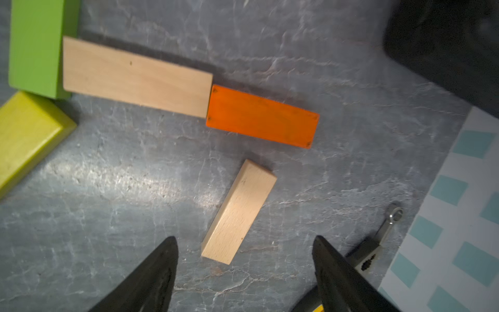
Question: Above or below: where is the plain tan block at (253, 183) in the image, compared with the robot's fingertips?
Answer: Above

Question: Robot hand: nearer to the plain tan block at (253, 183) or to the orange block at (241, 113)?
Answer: The plain tan block

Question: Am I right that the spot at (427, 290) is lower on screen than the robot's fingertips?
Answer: Yes

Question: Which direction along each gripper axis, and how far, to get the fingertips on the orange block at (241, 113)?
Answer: 0.004 m to the left / 0.052 m up / 0.069 m forward

